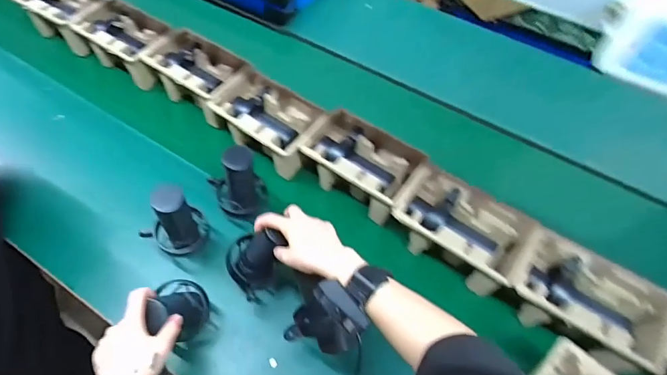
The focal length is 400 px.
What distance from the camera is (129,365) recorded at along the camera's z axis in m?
0.46

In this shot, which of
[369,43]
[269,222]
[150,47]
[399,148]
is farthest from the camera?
[369,43]

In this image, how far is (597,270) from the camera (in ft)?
2.46

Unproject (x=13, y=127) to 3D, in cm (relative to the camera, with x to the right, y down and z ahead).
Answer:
(-70.8, -13.3, 83.5)

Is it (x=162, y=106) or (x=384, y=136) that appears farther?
(x=162, y=106)

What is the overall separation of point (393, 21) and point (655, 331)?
113.0 cm

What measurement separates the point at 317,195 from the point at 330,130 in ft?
0.49

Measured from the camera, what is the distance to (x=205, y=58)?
0.94 meters

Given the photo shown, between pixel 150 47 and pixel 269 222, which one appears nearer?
pixel 269 222

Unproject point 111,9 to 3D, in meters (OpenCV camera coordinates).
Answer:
(-0.563, -0.448, 0.995)

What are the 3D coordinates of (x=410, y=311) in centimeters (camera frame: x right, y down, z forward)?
(8.4, 13.8, 45.1)

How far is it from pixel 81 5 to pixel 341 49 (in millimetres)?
879

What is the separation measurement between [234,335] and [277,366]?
10.0cm

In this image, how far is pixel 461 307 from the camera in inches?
30.96

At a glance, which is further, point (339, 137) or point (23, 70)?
point (23, 70)

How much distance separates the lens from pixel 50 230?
2.687 feet

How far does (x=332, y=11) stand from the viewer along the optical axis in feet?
4.96

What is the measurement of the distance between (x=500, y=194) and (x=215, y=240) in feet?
4.57

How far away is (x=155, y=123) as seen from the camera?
3.198ft

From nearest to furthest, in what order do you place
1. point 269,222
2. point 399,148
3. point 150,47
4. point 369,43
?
point 269,222
point 399,148
point 150,47
point 369,43

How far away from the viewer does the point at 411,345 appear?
42.9cm

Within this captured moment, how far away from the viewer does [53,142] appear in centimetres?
86.4

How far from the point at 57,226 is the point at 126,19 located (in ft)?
1.75
